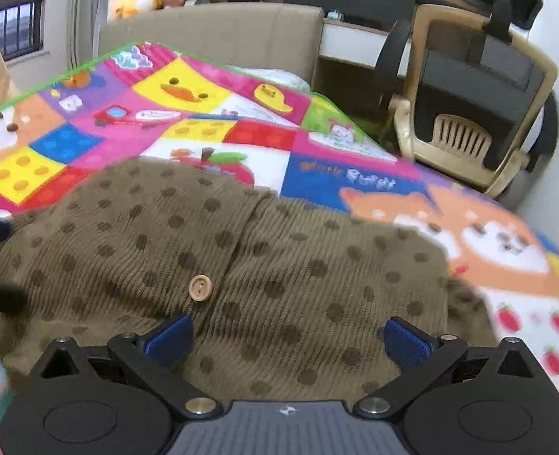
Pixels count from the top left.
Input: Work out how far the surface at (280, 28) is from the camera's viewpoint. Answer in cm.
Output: 109.8 centimetres
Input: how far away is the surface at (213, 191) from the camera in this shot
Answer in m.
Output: 0.177 metres
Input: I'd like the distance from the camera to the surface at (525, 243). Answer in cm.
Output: 31.1 centimetres
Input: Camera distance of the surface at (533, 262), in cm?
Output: 27.7 centimetres
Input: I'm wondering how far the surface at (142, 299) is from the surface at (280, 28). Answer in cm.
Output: 133.0 centimetres
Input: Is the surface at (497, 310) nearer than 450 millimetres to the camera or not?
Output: Yes
